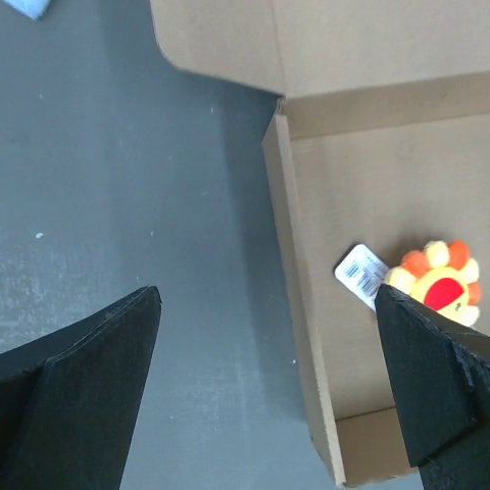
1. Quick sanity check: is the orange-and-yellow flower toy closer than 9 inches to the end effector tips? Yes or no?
Yes.
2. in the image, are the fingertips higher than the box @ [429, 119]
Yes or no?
No.
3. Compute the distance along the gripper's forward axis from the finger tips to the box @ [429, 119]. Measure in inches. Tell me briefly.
Around 5.6 inches forward.
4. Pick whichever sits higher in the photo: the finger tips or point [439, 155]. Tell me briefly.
Point [439, 155] is higher in the photo.
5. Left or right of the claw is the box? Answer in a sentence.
That's right.
